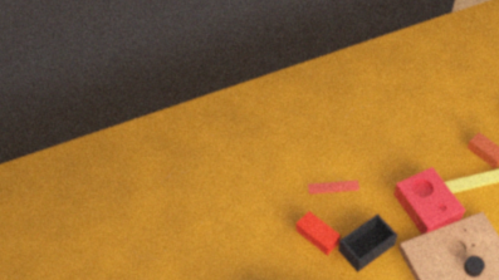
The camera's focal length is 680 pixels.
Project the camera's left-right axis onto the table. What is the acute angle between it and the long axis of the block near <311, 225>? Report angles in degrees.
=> around 44 degrees
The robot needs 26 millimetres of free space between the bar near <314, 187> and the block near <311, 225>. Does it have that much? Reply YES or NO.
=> YES
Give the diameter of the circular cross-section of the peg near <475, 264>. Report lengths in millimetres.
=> around 28 millimetres
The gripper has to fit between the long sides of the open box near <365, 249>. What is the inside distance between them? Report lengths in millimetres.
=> around 38 millimetres
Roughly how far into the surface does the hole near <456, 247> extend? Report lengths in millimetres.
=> around 8 millimetres
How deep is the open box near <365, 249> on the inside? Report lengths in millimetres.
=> around 32 millimetres
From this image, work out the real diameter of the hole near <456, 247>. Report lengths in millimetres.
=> around 30 millimetres
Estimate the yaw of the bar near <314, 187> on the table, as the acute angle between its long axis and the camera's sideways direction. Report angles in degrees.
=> around 3 degrees
